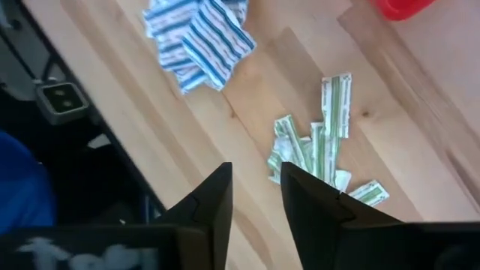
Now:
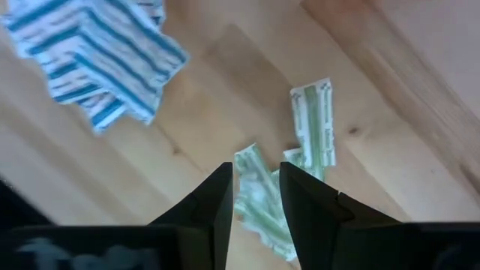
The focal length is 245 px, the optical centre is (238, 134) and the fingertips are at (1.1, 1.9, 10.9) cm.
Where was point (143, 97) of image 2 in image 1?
[219, 71]
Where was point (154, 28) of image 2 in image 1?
[237, 25]
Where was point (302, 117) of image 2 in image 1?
[327, 97]
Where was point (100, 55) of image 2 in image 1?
[198, 39]
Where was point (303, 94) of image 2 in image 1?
[330, 81]
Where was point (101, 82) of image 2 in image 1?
[194, 58]
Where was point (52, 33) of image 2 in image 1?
[171, 23]
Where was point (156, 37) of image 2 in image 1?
[237, 30]
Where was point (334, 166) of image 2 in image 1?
[347, 139]
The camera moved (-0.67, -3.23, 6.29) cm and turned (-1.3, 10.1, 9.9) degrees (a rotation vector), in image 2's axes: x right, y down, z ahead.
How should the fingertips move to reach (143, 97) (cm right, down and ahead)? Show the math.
Same point in image 1: (219, 71)
Lens distortion: small
Without the rotation = (219, 71) rotated by (1.3, -10.1, -9.9) degrees = (163, 71)
Disparity in y = 71 − 97 = -26 px
Pixels from centre = 71 − 134 = -63 px
Depth = (focal length × move down − pixels from centre × move ahead) ÷ disparity = (245 × (-3.23) − (-63) × 6.29) ÷ (-26) = (-791.35 − (-396.27)) ÷ (-26) = -395.08 ÷ (-26) = 15.2 cm
Right of the camera = (x − centre x) × depth ÷ focal length = (143 − 238) × 15.2 ÷ 245 = -5.9 cm
Down from the camera = (y − centre y) × depth ÷ focal length = (97 − 134) × 15.2 ÷ 245 = -2.3 cm
Offset = (right, down, depth) − fingertips = (-5.9, -2.3, 15.2) − (1.1, 1.9, 10.9) = (-7.0, -4.2, 4.3) cm
Between the fingers? no
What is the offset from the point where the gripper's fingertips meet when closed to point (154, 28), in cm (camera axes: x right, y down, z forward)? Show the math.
Same point in image 1: (237, 25)
Lens distortion: small, but the point shifts too little to triangulate reliably
Depth ≈ 11.9 cm
Right of the camera = (x − centre x) × depth ÷ focal length = (154 − 238) × 11.9 ÷ 245 = -4.1 cm
Down from the camera = (y − centre y) × depth ÷ focal length = (28 − 134) × 11.9 ÷ 245 = -5.1 cm
Offset = (right, down, depth) − fingertips = (-4.1, -5.1, 11.9) − (1.1, 1.9, 10.9) = (-5.2, -7.0, 1.0) cm
Between the fingers? no
